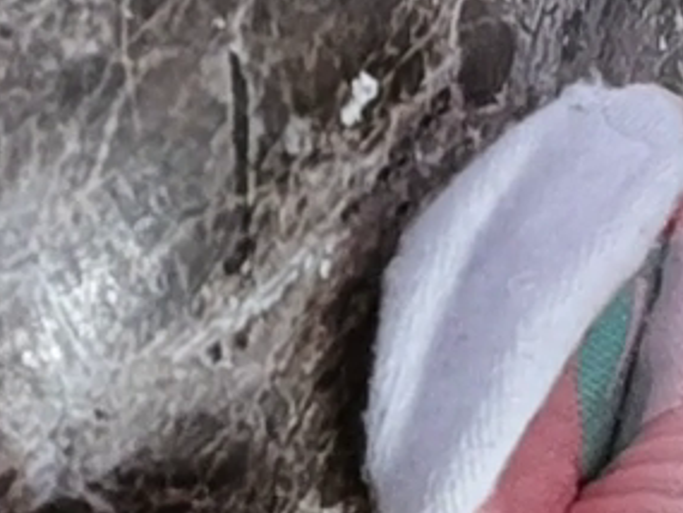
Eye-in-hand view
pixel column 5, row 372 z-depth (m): 0.082
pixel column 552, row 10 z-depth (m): 0.140
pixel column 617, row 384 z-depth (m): 0.122
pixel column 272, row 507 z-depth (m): 0.109
